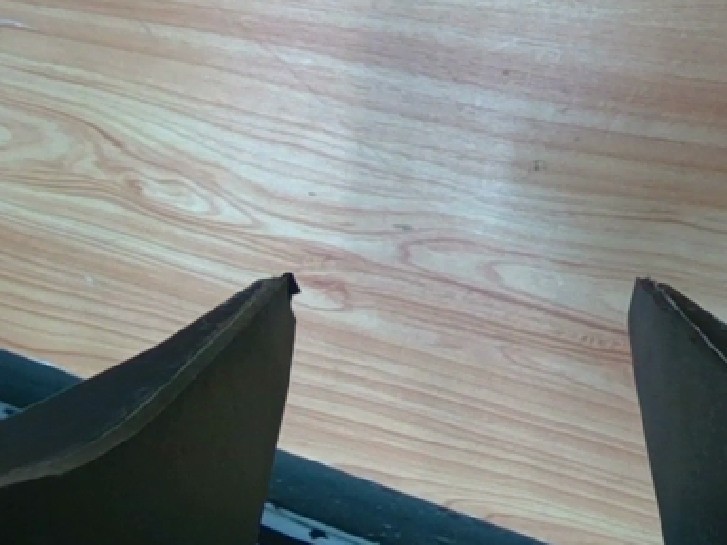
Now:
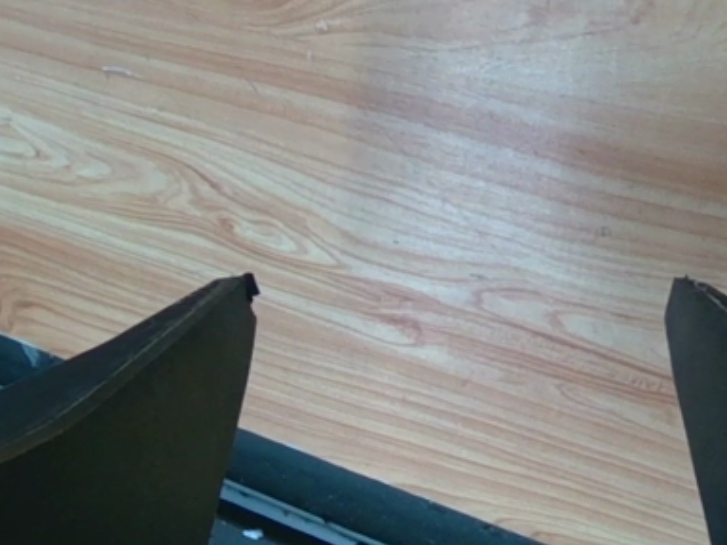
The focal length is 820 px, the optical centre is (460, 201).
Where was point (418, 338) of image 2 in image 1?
[345, 302]
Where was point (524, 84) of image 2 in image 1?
out of view
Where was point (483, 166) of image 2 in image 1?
[398, 98]
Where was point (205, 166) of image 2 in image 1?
[107, 122]
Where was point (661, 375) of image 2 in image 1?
[614, 330]
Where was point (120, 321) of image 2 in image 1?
[43, 302]
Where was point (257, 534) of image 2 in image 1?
hidden
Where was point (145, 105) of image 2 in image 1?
[38, 59]
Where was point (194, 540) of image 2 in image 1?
on the gripper
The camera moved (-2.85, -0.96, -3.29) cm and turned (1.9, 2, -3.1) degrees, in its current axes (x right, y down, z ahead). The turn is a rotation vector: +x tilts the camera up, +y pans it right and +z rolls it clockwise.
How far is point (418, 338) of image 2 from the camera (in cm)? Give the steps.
Match in image 1: (345, 302)
Lens distortion: small
With the camera's turn undone = (345, 302) rotated by (-1.9, -2, 3.1) degrees = (309, 323)
Parallax in x = 309 − 418 = -109 px
Pixels from centre = 309 − 460 = -151 px
Depth = (focal length × move right − pixels from centre × move ahead) ÷ parallax = (820 × (-2.85) − (-151) × (-3.29)) ÷ (-109) = (-2337 − 496.79) ÷ (-109) = -2833.79 ÷ (-109) = 26.0 cm
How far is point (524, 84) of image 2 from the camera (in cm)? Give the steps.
Match in image 1: out of view, so can't triangulate
Depth by eye ≈ 23.1 cm
